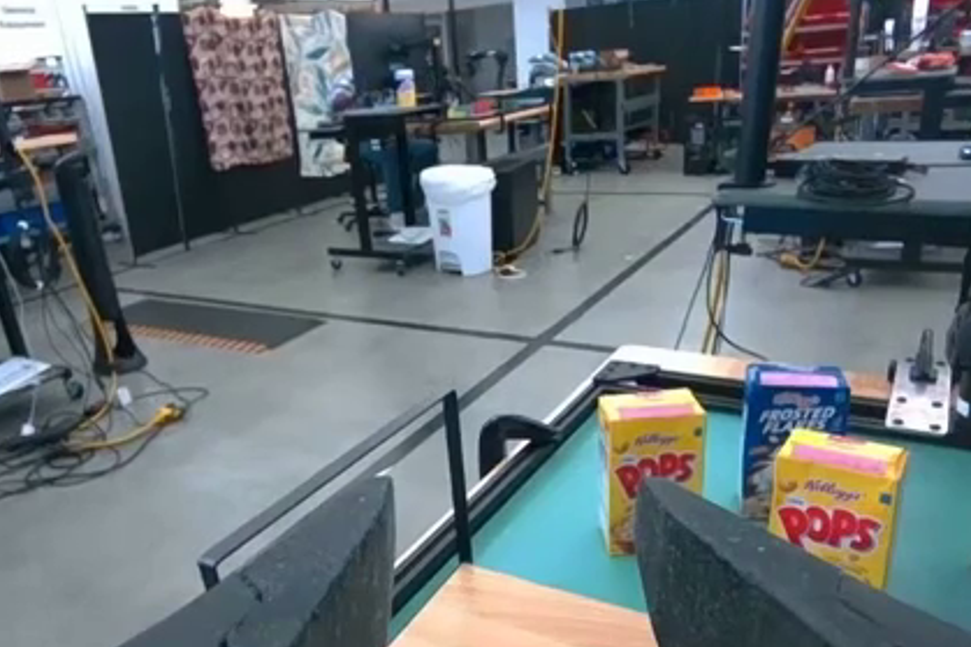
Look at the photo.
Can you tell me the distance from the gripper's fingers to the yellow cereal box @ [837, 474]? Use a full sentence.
The straight-line distance between the gripper tips and the yellow cereal box @ [837, 474] is 16.6 inches.
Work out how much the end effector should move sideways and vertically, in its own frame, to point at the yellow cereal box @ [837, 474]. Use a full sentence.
Aligning the claw with the yellow cereal box @ [837, 474] in the gripper's own frame takes 9.0 inches right and 6.2 inches down.
